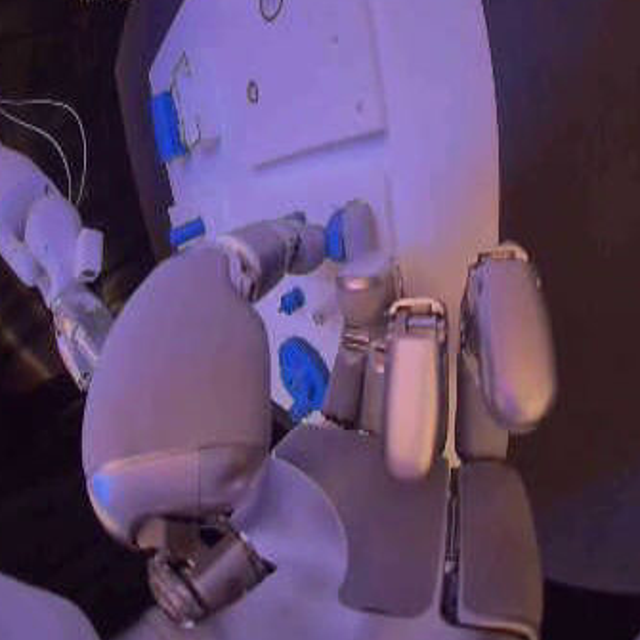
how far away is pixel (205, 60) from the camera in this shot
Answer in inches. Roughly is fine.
6in
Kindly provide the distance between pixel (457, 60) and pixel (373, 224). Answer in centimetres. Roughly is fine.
7cm
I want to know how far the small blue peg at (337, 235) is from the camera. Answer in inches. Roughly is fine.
5in
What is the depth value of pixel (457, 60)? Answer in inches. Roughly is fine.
3in
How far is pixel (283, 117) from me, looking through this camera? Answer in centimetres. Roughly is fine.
13cm
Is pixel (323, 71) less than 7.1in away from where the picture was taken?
yes
